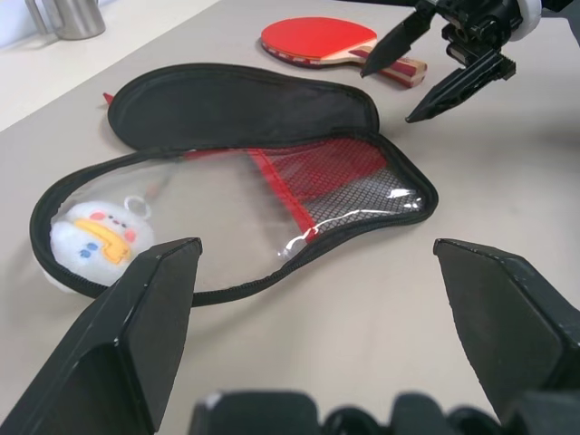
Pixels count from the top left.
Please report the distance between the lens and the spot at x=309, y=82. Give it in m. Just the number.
0.414
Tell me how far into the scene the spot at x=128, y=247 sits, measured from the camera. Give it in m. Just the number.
0.214
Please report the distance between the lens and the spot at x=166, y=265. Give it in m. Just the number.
0.078
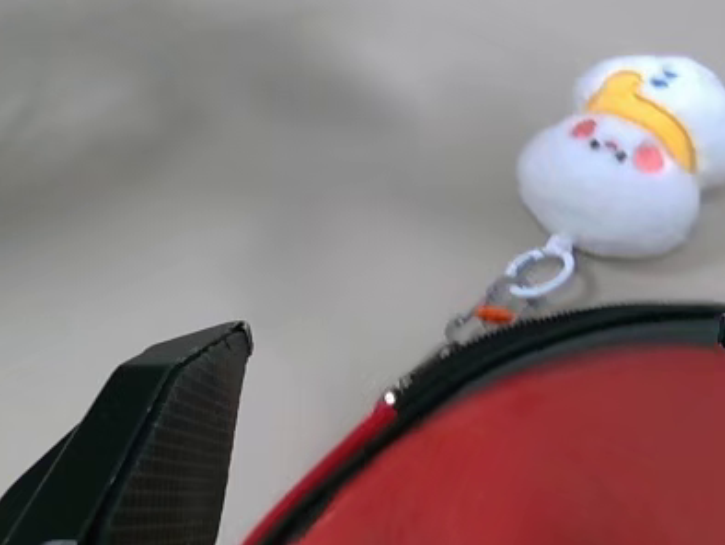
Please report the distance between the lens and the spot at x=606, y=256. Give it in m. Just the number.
0.230
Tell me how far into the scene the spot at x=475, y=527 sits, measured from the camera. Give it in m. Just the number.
0.172
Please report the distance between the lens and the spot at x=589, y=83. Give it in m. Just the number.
0.245
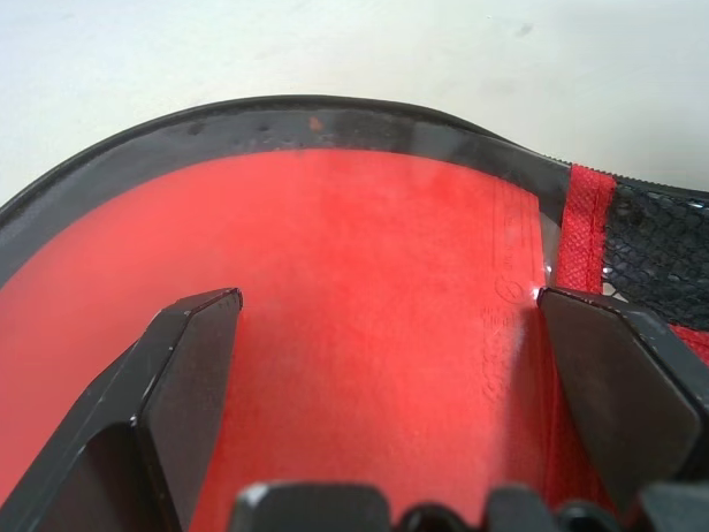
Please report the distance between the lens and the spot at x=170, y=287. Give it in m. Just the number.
0.115
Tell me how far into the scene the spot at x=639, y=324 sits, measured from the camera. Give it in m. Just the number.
0.071
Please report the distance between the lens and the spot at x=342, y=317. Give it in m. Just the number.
0.108
